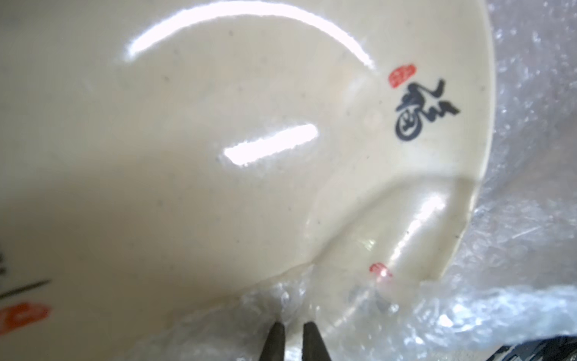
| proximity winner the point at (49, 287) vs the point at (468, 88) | The point at (49, 287). |
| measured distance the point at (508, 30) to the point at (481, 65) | 2.7 centimeters. |
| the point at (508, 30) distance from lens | 10.2 centimeters. |
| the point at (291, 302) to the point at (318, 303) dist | 1.2 centimeters. |
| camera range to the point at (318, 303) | 10.1 centimeters. |
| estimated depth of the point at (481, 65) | 9.1 centimeters. |
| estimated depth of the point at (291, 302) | 9.6 centimeters. |
